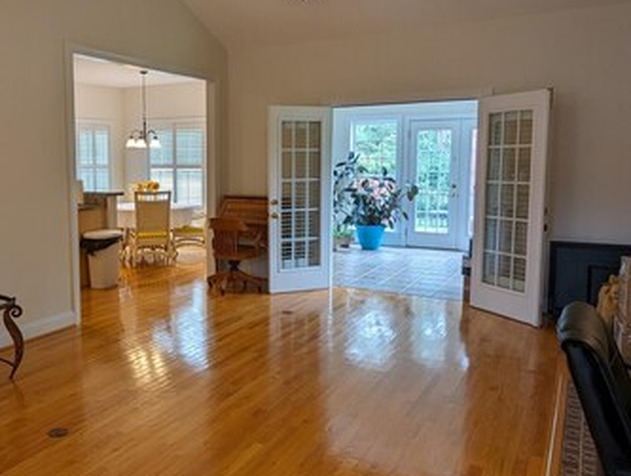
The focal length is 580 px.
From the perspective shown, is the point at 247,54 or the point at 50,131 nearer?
the point at 50,131

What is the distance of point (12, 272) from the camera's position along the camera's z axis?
163 inches

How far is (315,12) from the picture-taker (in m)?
5.98

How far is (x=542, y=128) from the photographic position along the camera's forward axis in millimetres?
5328

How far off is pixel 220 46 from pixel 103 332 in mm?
3759

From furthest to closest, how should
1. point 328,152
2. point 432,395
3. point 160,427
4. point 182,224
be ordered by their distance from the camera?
point 182,224
point 328,152
point 432,395
point 160,427

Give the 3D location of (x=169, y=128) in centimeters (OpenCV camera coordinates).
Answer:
(-278, -208, 1051)

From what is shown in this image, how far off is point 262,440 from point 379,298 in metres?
3.52

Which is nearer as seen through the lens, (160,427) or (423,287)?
(160,427)

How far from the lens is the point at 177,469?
105 inches

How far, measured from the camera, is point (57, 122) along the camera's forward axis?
444 centimetres

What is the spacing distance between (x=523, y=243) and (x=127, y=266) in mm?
4962

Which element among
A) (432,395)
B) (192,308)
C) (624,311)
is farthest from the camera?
(192,308)

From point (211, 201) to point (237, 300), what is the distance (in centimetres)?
142

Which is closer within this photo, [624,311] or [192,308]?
[624,311]

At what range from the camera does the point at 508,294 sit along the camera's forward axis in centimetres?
570

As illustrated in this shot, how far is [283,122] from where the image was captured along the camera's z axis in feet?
20.4

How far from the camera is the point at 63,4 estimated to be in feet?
14.3

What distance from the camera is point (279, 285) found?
21.0 ft

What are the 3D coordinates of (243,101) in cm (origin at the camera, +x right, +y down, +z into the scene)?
(-90, -166, 690)

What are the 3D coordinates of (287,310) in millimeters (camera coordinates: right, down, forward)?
(-316, 702, 5731)

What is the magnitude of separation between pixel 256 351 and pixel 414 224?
244 inches

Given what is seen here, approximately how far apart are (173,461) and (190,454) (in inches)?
4.1
